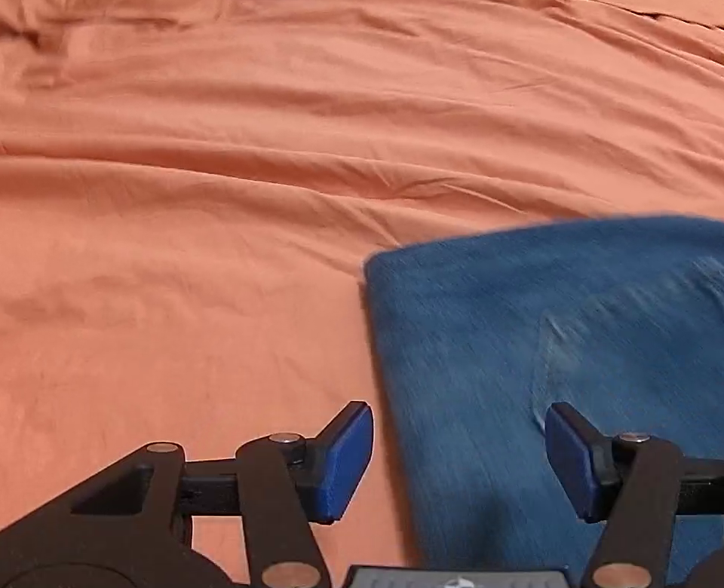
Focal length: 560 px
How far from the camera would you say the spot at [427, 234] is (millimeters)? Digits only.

343

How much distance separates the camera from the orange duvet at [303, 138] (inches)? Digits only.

16

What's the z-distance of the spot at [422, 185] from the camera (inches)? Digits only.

15

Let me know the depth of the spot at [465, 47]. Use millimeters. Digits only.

549

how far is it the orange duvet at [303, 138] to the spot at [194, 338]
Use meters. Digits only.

0.20

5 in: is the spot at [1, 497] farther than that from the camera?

yes

